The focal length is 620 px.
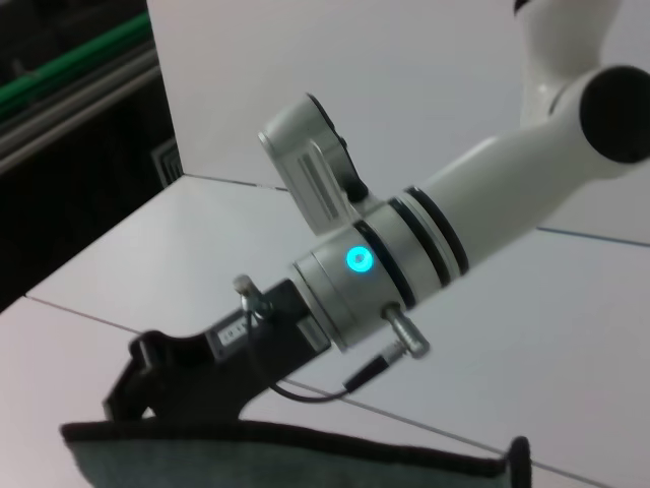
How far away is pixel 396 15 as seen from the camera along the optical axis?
2.632ft

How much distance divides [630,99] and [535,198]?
75mm

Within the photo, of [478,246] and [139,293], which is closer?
[478,246]

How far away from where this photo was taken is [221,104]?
1.028 metres

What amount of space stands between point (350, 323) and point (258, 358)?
59 mm

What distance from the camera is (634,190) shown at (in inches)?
29.87

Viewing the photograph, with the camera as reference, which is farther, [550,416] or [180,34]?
[180,34]

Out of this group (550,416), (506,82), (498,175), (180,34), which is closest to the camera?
(498,175)

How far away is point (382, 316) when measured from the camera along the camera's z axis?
361mm

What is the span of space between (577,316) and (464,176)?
41.9cm

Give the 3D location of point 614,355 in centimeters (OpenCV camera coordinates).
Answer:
(31.2, 11.4, 65.6)

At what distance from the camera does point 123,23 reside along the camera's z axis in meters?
2.335

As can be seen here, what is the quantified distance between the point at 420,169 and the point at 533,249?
196 mm

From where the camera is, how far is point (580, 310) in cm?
71.5

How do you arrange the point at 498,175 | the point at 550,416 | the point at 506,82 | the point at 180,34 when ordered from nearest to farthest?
the point at 498,175
the point at 550,416
the point at 506,82
the point at 180,34

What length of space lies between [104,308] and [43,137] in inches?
50.87

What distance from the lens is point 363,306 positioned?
357mm

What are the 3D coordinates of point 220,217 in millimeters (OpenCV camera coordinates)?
(-159, -49, 1014)

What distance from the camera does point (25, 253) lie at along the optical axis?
2084mm

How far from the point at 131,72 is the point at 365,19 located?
161.6cm

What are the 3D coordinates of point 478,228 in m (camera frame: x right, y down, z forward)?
(0.093, -0.011, 0.358)

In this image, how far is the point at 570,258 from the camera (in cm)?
78.6
